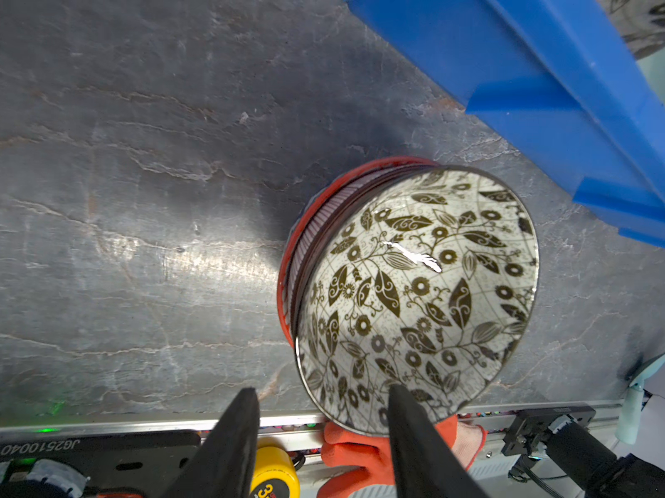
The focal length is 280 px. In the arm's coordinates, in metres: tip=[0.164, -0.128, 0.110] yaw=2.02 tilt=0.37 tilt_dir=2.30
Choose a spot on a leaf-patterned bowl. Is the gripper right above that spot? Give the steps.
Leaf-patterned bowl: at (417, 294)
Going straight down, the gripper lands at: (300, 370)
Offset right in the picture: about 0.087 m
Offset up in the picture: about -0.006 m, after correcting for the viewing angle (in raw pixels, the point is above the landing spot)
Picture right, in the arm's axes = (cos(yaw), sin(yaw)) = (cos(2.02), sin(2.02)) = (-0.434, 0.901)
Picture up, in the arm's axes = (-sin(yaw), cos(yaw)) = (-0.901, -0.434)
Move = offset right * picture right + offset up * picture up = 0.087 * (-0.434, 0.901) + (-0.006) * (-0.901, -0.434) = (-0.032, 0.081) m
Target = tip + move = (0.164, -0.128) + (-0.032, 0.081) = (0.132, -0.047) m
Distance to move = sqrt((-0.032)^2 + 0.081^2) = 0.087 m
Lined up (within 0.02 m)? 0.087 >= 0.02, so no
